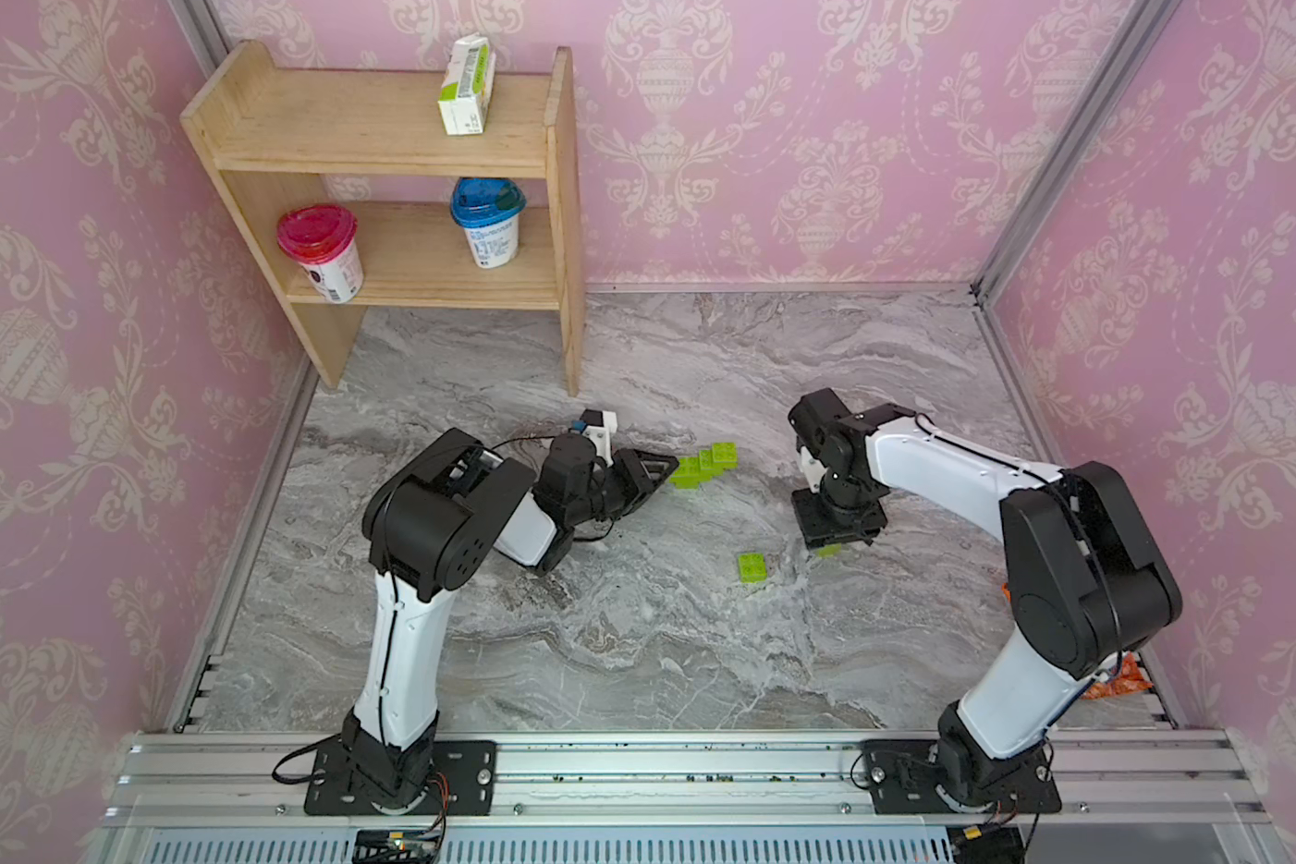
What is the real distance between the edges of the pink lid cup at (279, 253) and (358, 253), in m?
0.090
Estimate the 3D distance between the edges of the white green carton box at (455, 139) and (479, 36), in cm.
15.1
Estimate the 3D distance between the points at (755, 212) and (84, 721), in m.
1.079
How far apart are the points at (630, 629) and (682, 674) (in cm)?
8.1
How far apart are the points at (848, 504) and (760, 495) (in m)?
0.206
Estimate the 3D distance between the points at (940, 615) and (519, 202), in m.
0.757
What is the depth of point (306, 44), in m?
0.920
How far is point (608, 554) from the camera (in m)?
0.920
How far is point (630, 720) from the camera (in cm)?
79.1
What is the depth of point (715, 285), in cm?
125.5
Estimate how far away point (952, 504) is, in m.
0.589
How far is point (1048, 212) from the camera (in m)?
1.099
